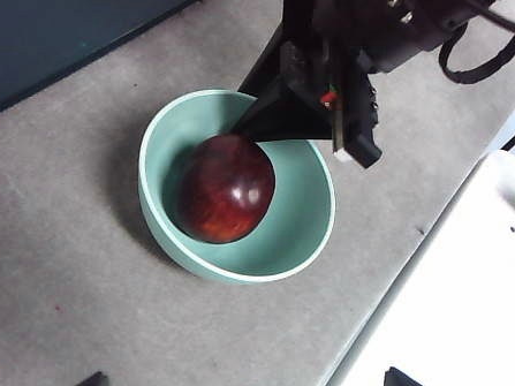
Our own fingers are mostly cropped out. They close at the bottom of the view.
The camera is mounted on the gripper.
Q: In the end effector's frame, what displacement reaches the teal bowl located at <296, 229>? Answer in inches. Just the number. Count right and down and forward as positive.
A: (1.1, 1.0, 8.1)
